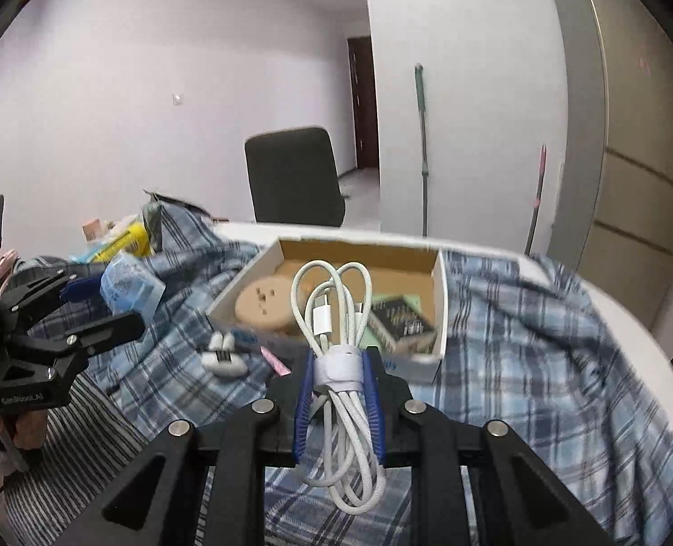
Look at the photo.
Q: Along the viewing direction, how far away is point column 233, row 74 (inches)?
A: Point column 233, row 74 is at a depth of 66.8 inches.
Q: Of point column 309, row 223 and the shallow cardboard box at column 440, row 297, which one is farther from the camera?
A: Between the shallow cardboard box at column 440, row 297 and point column 309, row 223, the more distant from the lens is point column 309, row 223.
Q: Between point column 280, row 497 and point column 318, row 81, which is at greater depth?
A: Ranking point column 280, row 497 and point column 318, row 81 by depth, the farther comes out as point column 318, row 81.
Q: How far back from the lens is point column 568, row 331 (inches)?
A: The camera is separated from point column 568, row 331 by 8.4 inches.
